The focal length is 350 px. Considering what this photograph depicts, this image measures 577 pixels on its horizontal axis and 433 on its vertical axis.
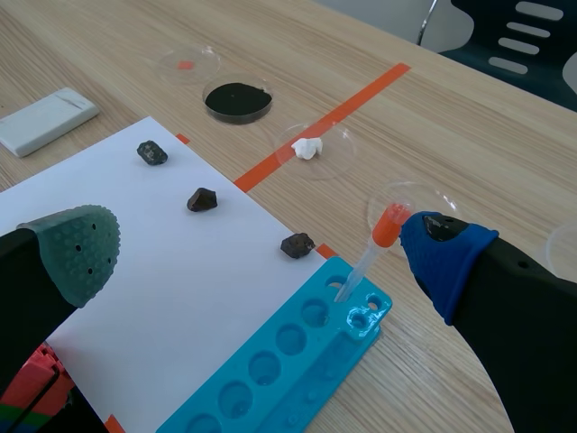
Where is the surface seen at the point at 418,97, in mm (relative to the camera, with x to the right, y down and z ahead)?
(165, -155, 466)

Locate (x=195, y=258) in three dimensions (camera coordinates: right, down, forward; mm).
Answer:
(-88, 39, 314)

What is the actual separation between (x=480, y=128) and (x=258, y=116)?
27.4 cm

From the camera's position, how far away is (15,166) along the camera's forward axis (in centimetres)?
37.2

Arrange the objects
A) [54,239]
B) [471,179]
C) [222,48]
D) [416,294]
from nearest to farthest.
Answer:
[54,239], [416,294], [471,179], [222,48]

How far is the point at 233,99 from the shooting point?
0.446 meters

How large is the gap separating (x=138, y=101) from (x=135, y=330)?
298 millimetres

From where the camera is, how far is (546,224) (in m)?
0.350

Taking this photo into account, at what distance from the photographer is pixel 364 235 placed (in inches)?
13.23

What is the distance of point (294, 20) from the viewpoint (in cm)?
58.0

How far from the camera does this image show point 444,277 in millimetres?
96

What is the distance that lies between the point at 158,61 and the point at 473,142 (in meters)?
0.434

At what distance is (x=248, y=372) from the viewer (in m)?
0.195

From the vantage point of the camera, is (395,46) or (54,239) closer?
(54,239)

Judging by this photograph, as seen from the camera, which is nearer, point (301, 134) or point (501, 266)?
point (501, 266)

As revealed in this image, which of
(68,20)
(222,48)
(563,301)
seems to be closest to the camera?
(563,301)

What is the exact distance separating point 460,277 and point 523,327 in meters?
0.020

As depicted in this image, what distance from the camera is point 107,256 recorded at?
0.350ft

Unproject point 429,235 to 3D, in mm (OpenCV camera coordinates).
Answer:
(39, 6, 101)

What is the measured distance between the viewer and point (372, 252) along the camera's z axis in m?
0.180

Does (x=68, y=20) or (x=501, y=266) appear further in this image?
(x=68, y=20)

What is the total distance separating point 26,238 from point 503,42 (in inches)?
49.34

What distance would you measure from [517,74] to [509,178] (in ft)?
2.819
